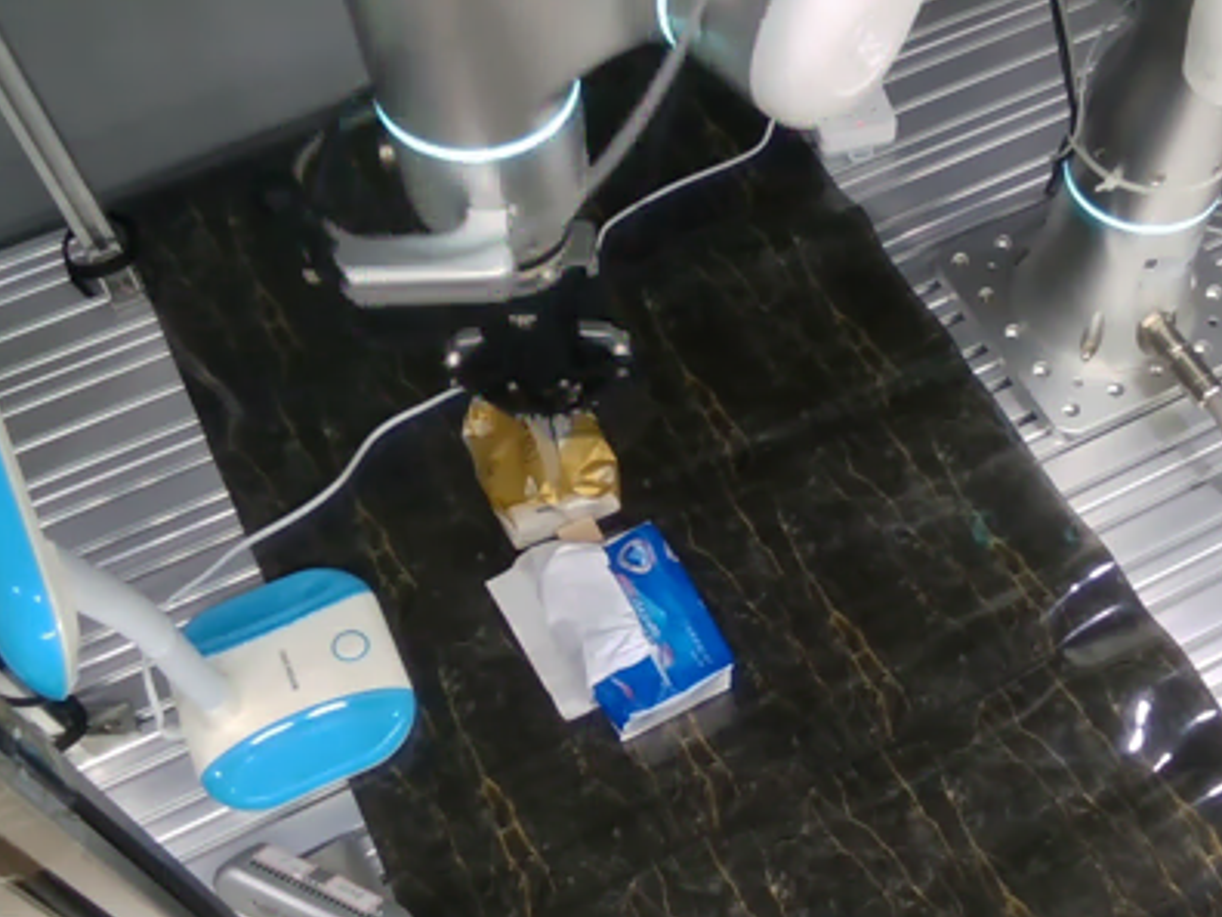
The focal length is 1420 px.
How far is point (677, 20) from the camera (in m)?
0.650
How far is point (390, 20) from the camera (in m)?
0.612
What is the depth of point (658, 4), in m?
0.652
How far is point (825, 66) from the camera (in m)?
0.630
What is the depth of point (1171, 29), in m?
0.935
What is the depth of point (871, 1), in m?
0.623
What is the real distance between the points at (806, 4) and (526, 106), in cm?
14.5
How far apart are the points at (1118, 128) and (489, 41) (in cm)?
55.4
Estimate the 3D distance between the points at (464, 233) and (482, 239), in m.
0.010
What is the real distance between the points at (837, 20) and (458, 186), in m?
0.210
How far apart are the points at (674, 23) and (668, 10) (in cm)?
0.6
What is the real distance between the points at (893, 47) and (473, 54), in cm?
19.2
